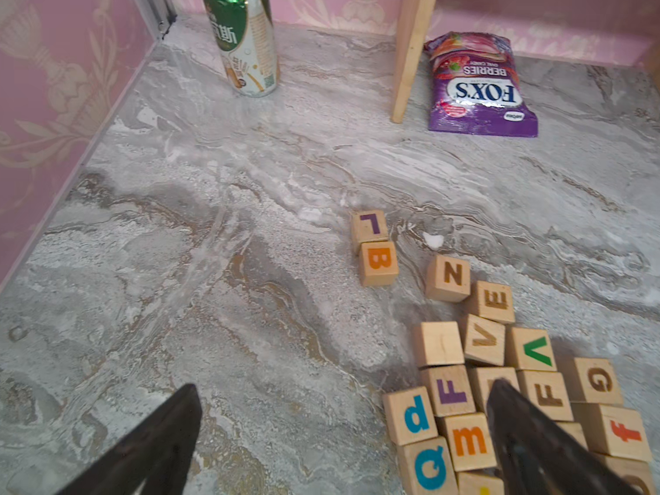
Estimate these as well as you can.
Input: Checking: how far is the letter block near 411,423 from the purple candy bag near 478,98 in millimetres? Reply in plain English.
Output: The segment joining the letter block near 411,423 and the purple candy bag near 478,98 has a length of 335 millimeters.
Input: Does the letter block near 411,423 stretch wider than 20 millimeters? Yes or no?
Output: yes
